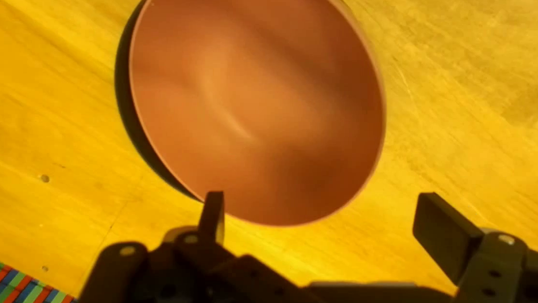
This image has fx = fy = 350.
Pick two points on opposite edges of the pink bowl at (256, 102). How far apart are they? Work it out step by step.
Real span ~ 18.6 cm
Edge pixels: (121, 108), (384, 108)
Apparent span = 384 - 121 = 263 px
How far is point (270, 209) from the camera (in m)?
0.28
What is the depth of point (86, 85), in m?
0.31
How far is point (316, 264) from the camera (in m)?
0.38
